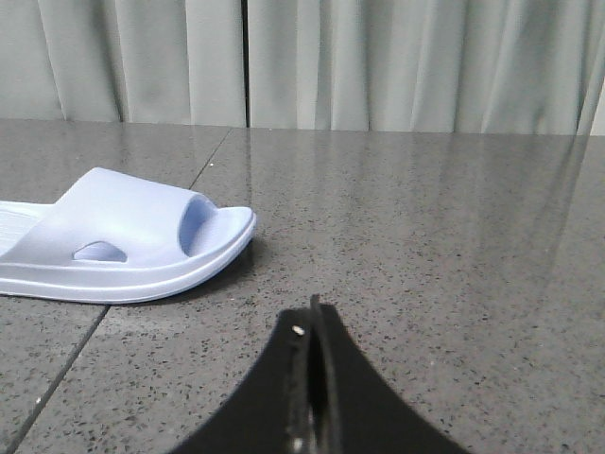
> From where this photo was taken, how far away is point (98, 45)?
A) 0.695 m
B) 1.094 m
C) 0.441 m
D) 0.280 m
A
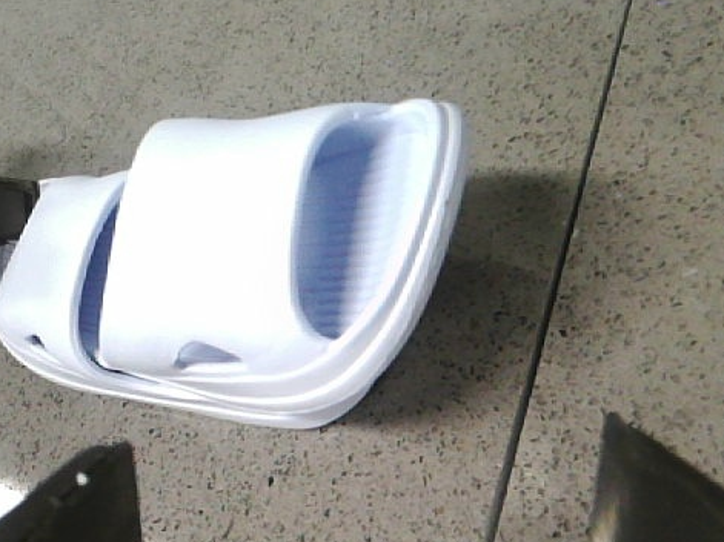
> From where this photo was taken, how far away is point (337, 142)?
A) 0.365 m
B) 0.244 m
B
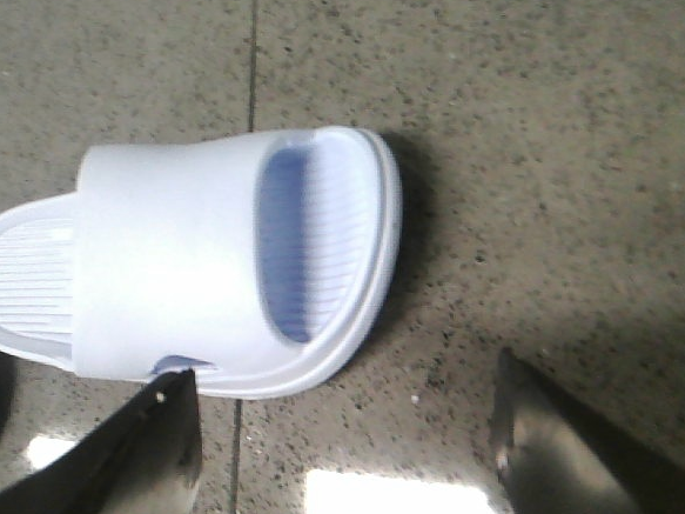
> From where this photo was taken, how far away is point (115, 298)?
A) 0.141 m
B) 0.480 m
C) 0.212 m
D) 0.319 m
C
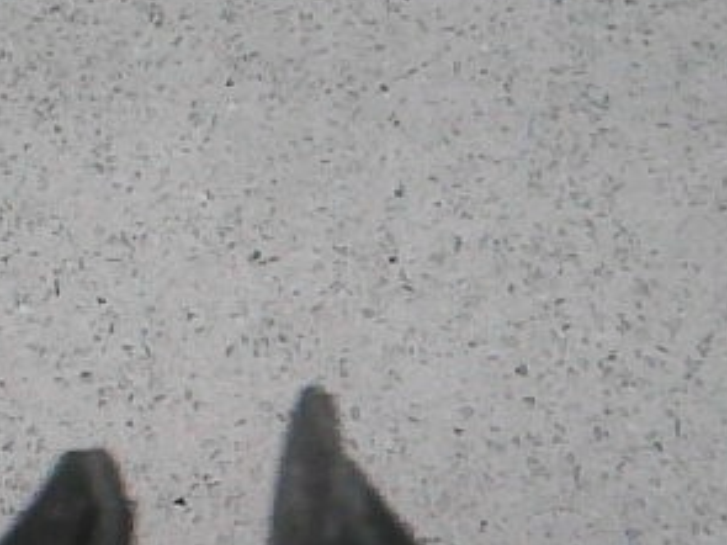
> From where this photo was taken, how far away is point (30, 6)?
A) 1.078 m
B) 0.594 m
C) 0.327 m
C
